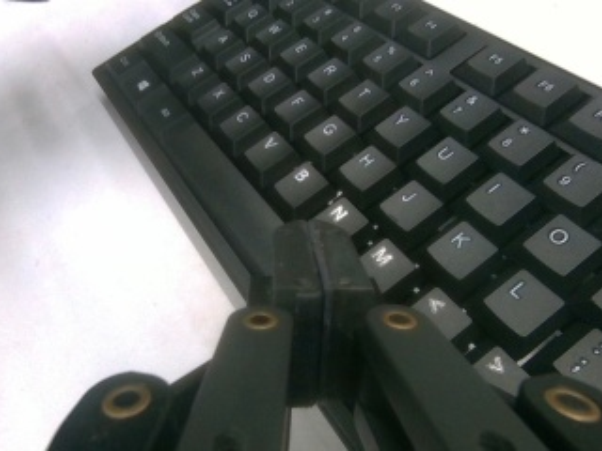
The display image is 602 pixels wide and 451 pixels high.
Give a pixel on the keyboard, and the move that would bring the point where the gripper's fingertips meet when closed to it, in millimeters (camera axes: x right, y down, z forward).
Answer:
(458, 179), offset (45, -20, 10)

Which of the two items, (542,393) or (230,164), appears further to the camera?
(230,164)

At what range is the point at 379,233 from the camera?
12.1 centimetres

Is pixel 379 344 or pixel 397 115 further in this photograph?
pixel 397 115

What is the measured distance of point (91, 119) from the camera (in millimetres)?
195

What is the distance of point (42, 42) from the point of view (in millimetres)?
238

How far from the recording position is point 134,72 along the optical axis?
180 mm

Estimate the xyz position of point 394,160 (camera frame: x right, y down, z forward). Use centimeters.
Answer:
(3.0, -2.1, 13.4)

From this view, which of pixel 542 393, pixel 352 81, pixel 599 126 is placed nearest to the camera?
pixel 542 393

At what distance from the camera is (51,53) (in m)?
0.231

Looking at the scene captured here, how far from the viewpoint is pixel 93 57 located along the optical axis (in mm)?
222

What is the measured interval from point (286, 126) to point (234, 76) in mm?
38

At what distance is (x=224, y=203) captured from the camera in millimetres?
135

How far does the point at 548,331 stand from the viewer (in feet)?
0.329

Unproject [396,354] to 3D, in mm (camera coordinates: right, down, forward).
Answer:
(14, 19, 60)

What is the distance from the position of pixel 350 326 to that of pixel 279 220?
0.059 meters

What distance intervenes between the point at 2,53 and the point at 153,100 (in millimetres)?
153
